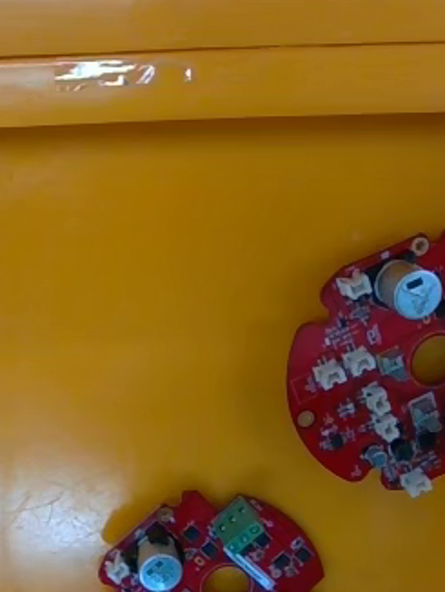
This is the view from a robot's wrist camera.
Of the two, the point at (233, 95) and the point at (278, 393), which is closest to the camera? point at (233, 95)
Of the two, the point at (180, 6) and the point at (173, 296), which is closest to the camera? point at (180, 6)
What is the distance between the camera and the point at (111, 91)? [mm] 160
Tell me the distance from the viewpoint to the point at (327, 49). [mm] 162
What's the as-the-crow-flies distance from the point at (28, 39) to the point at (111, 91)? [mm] 22
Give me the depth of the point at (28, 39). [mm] 154
